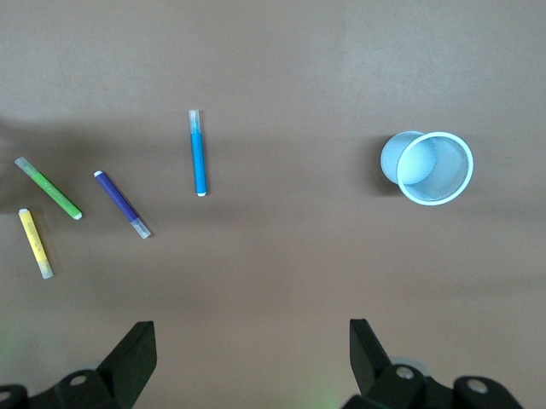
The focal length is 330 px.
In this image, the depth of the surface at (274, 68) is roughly 468 millimeters.
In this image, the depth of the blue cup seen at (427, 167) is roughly 484 millimeters.
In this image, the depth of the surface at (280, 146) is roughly 500 millimeters.
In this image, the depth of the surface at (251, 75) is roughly 473 millimeters.
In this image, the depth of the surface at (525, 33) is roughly 429 millimeters.
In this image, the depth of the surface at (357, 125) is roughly 481 millimeters.
